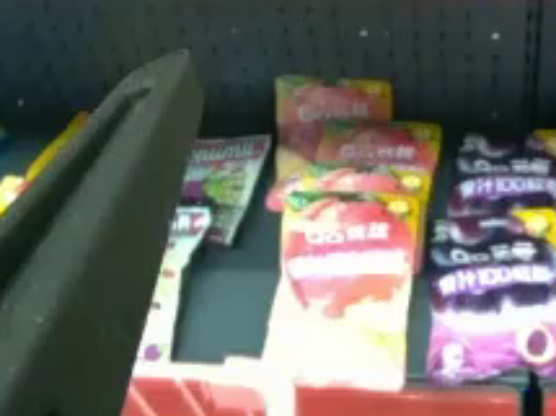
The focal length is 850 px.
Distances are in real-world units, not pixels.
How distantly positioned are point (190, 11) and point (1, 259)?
2.339ft

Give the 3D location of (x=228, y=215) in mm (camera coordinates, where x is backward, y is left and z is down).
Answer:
(-785, 40, 6)

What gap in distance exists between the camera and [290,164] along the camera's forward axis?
80.6 cm

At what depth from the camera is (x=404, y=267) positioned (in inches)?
26.96

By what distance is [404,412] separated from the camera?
2.151 feet

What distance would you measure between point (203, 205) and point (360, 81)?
0.186 m

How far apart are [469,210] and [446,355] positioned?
0.466 feet

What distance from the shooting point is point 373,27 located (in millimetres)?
761

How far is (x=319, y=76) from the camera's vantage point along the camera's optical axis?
818 mm

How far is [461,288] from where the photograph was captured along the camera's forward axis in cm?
67.6

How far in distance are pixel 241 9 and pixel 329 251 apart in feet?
0.777

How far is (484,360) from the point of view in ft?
2.075

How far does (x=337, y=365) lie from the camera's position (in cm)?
66.9

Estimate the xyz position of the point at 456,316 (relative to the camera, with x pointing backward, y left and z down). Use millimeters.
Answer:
(-658, -138, 85)

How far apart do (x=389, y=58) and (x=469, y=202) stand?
0.158 meters

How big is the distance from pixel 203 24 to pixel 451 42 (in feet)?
0.744

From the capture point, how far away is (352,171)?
76.4cm

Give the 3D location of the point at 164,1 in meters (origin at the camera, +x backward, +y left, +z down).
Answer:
(-0.784, 0.099, -0.185)
